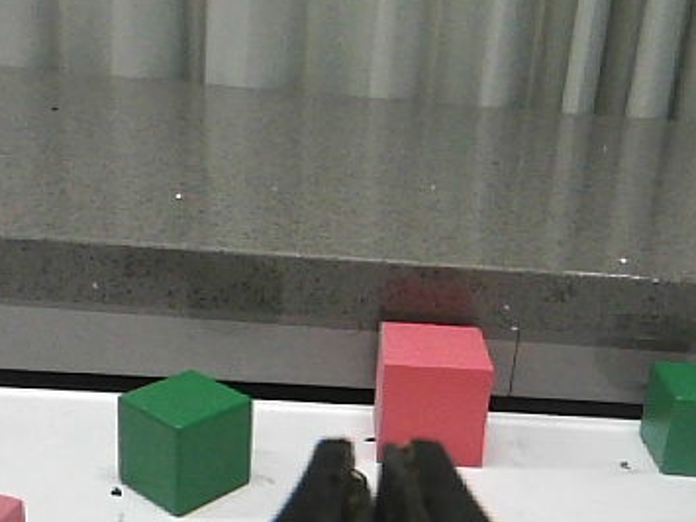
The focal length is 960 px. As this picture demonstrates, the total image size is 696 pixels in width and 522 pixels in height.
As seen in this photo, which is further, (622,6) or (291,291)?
(622,6)

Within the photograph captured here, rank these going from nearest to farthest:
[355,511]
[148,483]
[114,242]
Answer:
1. [355,511]
2. [148,483]
3. [114,242]

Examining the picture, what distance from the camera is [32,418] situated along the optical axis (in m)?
0.553

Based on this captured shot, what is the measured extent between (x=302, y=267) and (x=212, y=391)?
106mm

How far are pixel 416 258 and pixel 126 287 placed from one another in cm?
17.2

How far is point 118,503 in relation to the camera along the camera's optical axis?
0.477 metres

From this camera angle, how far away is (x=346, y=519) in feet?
0.326

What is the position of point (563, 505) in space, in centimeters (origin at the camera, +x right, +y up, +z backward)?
(11.3, -12.8, -49.7)

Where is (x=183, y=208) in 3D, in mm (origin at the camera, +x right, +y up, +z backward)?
(-108, 34, -639)

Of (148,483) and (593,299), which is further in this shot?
(593,299)

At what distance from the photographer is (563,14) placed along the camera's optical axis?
1.151 metres

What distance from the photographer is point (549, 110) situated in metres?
1.162

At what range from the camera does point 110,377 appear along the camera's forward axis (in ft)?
1.979

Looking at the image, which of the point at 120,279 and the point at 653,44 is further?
the point at 653,44

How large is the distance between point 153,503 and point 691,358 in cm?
33.0

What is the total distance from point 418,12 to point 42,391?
73.0cm

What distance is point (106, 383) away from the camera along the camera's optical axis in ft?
1.968

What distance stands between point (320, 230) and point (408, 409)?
0.147 meters

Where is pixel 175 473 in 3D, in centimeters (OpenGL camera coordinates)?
(-8.2, -10.2, -46.1)

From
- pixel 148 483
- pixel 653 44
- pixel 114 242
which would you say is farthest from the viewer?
pixel 653 44

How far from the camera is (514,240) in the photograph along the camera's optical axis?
62.3 cm

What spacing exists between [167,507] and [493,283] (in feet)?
0.740

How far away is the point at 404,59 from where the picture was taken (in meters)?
1.156
